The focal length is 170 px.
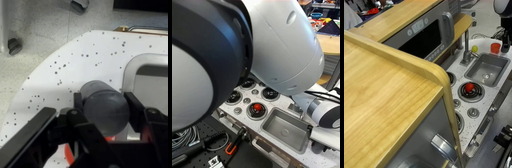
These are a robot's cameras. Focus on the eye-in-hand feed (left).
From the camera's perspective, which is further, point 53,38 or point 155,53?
point 53,38

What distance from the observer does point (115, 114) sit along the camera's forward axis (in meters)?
0.149

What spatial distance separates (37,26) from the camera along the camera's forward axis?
2.432 ft

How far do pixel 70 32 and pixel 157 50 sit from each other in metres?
0.582

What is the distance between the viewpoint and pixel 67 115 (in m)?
0.121

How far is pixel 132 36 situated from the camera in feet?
0.708

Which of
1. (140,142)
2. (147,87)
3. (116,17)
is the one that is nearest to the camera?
(140,142)

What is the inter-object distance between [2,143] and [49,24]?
0.615 meters

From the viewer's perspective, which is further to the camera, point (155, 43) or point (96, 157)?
point (155, 43)

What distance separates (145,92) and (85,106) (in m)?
0.177

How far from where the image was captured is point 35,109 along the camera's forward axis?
22.7cm

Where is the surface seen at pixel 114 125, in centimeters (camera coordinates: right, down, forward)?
(2.6, 3.6, 15.0)

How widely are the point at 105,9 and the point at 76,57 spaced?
60.4 centimetres

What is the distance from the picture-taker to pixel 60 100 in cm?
22.7

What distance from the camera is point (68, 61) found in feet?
0.720

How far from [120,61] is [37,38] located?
610 mm

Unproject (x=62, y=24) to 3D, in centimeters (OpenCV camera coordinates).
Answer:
(-9.3, -26.2, 74.4)

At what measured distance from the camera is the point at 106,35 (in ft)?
0.705

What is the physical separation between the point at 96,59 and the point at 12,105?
0.127 m

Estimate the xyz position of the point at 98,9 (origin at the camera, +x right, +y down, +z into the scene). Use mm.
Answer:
(62, -322, 739)

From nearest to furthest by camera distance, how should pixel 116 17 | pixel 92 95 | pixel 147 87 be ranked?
pixel 92 95 < pixel 147 87 < pixel 116 17

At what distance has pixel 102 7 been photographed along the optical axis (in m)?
0.739

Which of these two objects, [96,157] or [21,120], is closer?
[96,157]
